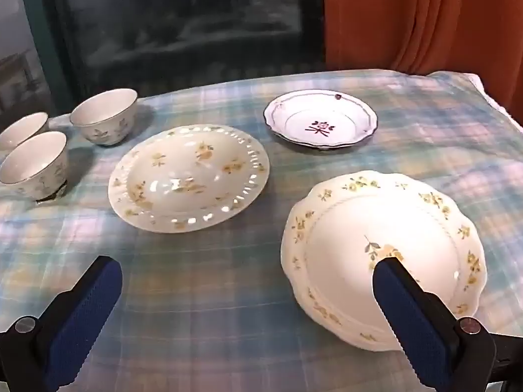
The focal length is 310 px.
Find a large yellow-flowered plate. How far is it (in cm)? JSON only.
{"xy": [190, 178], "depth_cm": 40.6}
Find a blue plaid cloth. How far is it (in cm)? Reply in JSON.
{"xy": [199, 310], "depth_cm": 26.6}
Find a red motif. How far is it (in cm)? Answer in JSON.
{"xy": [319, 124], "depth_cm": 48.1}
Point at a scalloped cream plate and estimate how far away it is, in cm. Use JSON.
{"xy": [379, 245], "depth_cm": 29.8}
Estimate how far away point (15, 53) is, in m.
0.759
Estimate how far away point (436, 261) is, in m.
0.264
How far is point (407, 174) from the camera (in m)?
0.381
